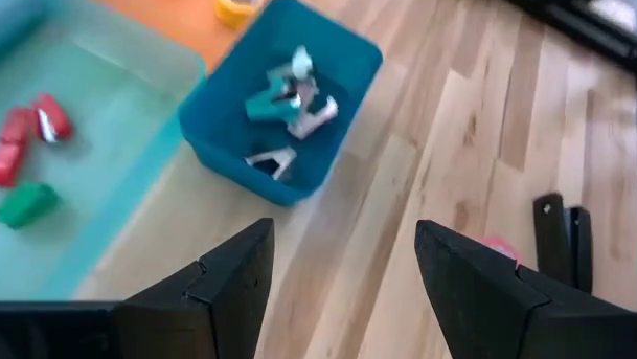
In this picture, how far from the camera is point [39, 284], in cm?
Approximately 25.4 centimetres
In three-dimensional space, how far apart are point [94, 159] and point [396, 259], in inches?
Approximately 11.7 inches
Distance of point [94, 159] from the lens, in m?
Approximately 0.298 metres
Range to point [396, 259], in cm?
Approximately 34.0 centimetres
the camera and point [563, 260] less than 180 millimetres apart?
Nope
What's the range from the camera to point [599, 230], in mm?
Approximately 427 millimetres
